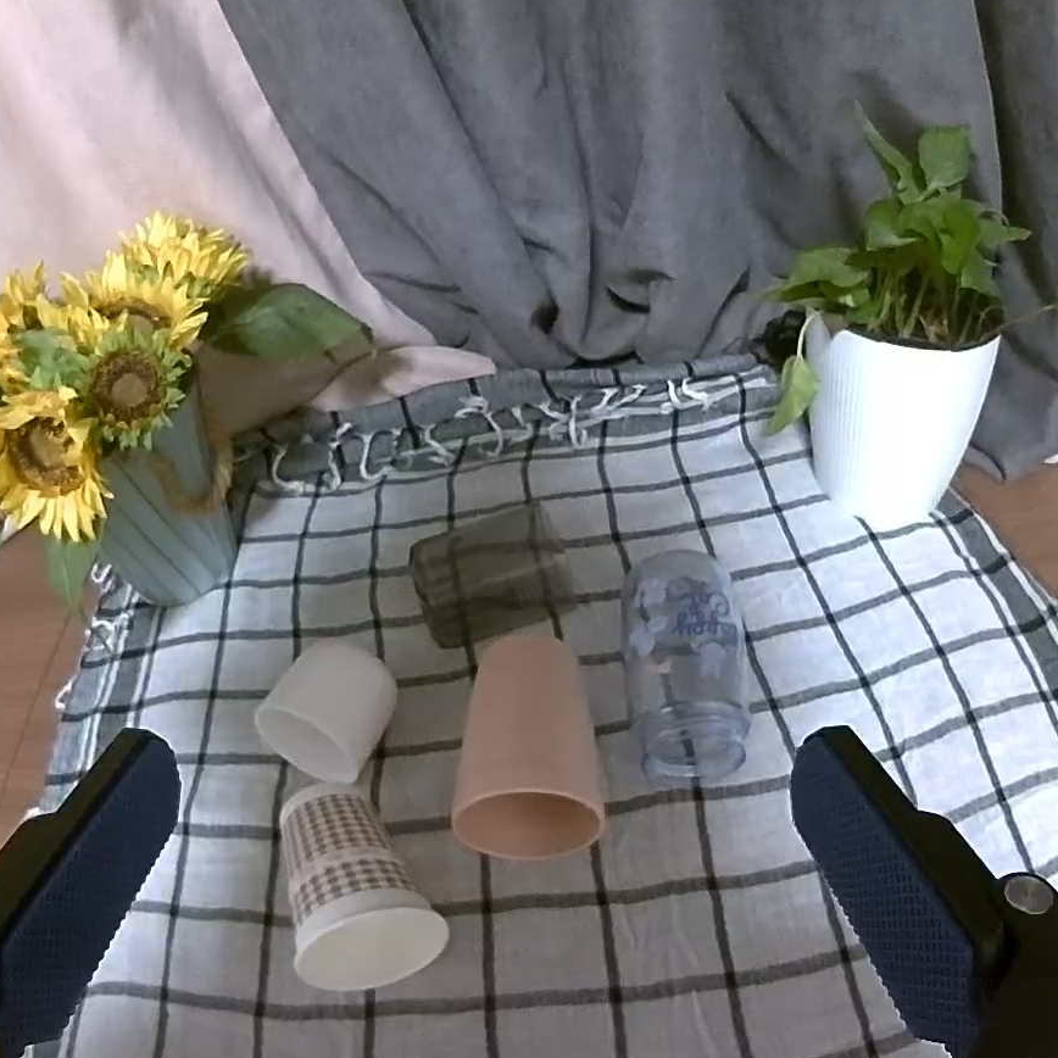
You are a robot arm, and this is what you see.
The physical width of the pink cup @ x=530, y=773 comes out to 0.066m.
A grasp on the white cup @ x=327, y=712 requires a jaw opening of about 0.065m.
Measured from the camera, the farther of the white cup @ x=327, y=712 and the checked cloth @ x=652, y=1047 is the white cup.
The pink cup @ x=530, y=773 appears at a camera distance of 0.335m.
